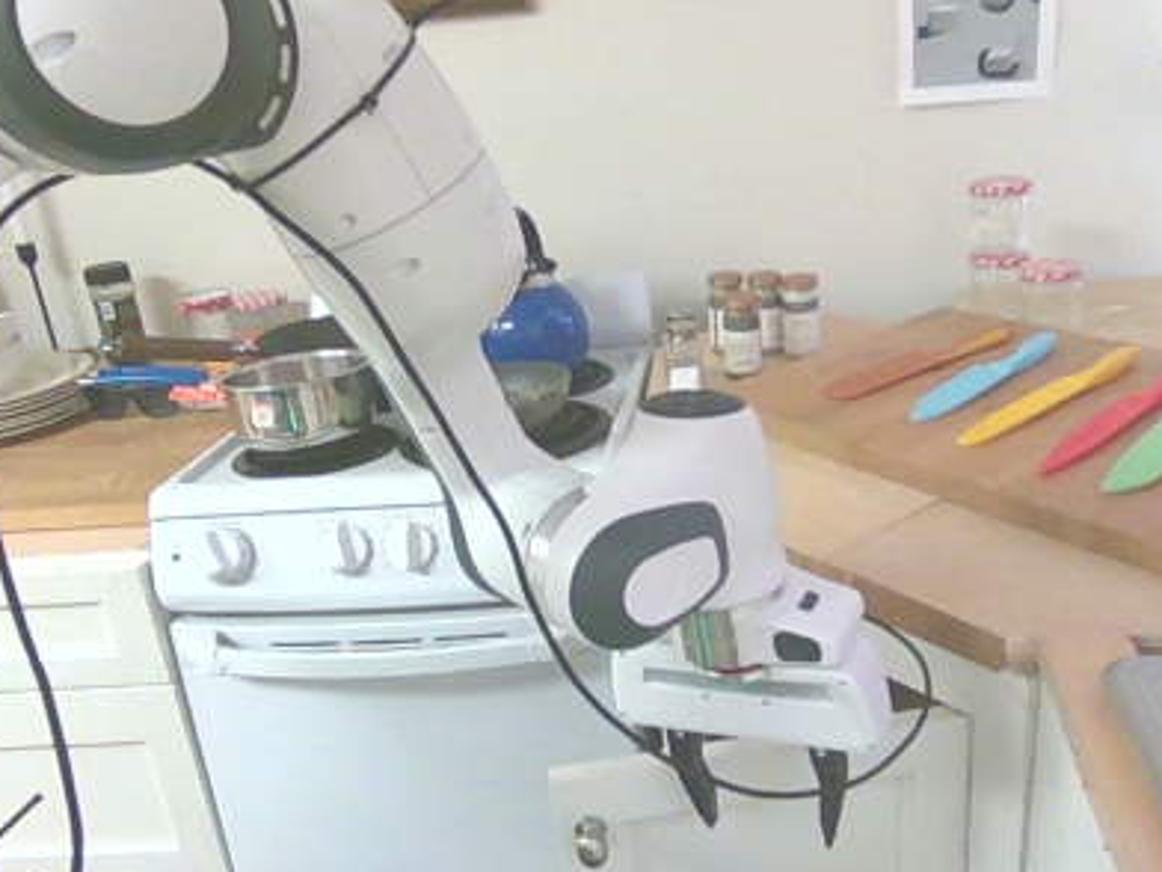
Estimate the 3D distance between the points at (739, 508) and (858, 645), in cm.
12.9
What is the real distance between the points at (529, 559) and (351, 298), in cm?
20.8
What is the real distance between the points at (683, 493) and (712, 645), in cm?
12.2
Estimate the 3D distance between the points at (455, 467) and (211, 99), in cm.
32.8
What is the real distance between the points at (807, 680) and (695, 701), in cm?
9.1
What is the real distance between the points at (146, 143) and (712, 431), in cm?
37.0
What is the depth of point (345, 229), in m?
0.53
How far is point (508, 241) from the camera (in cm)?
57.2
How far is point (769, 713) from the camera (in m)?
0.80
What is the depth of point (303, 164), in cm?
51.2
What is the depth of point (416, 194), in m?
0.53
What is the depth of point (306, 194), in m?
0.52
